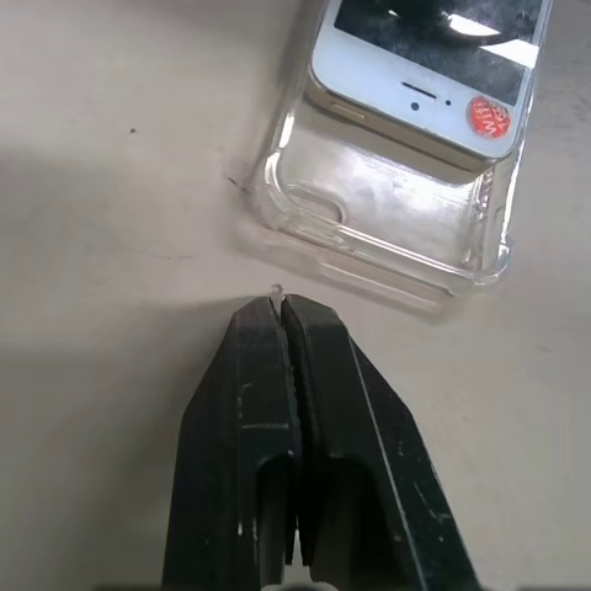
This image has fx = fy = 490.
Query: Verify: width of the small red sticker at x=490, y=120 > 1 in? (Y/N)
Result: N
